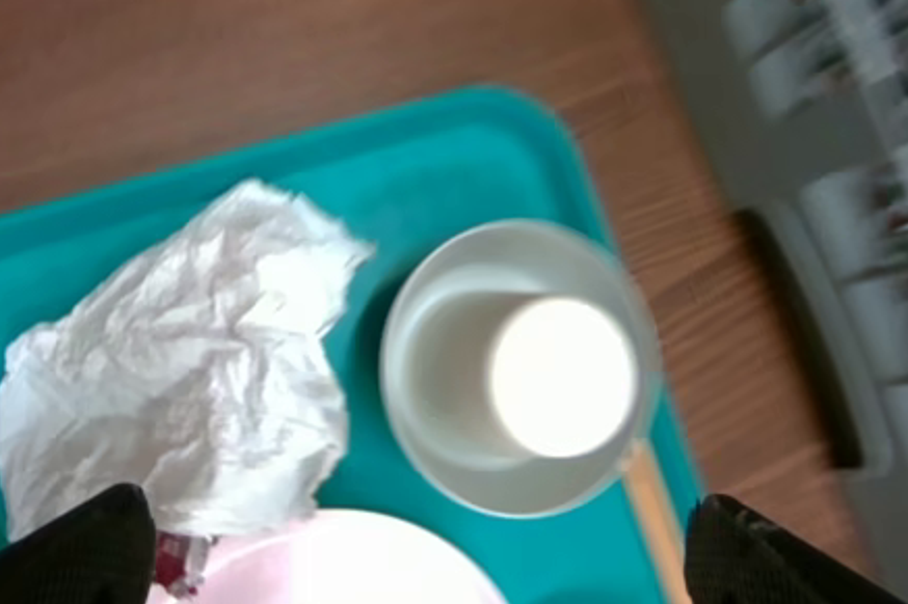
If the robot picked up the teal tray at pixel 451,162, which horizontal direction would it need to carry it to reach the white napkin at pixel 169,393?
Answer: left
When the white napkin at pixel 169,393 is moved to the white cup, does it go right or left in the photo?
Answer: right
Is the white cup less than 4 cm wide from edge to edge? Write 1 for yes and 0 for no.
Answer: 0
